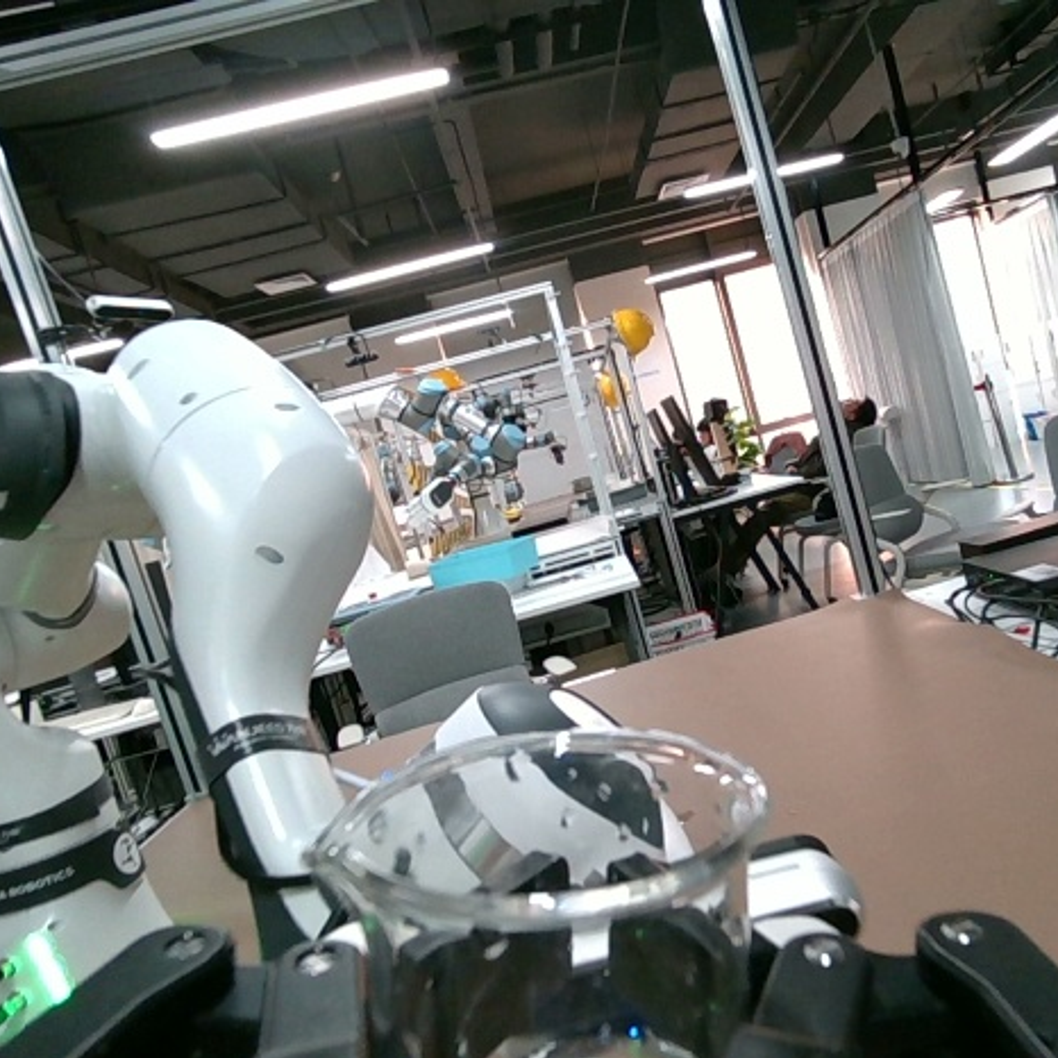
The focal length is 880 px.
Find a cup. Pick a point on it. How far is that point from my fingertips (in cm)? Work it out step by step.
Where the fingertips would meet: at (594, 868), depth ≈ 16.4 cm
Cup: at (518, 954), depth ≈ 10.0 cm
Ahead = object depth - fingertip depth = 10.0 - 16.4 = -6.4 cm
Right of the fingertips ≈ -0.4 cm
Down from the fingertips ≈ -1.3 cm
Straight-line distance = √(ahead² + right² + down²) = √((-6.4)² + (-0.4)² + (-1.3)²) = 6.5 cm
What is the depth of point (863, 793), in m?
0.791
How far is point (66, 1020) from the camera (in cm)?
8.9
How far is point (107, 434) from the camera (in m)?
0.522
